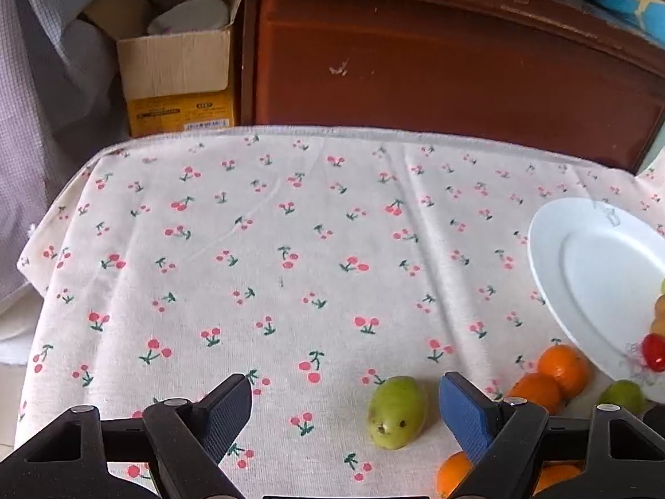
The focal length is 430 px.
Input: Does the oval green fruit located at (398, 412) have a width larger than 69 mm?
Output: no
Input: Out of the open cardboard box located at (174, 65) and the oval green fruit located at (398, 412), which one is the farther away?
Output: the open cardboard box
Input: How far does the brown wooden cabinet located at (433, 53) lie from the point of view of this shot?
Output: about 0.301 m
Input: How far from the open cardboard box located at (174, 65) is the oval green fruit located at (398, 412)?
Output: about 0.400 m
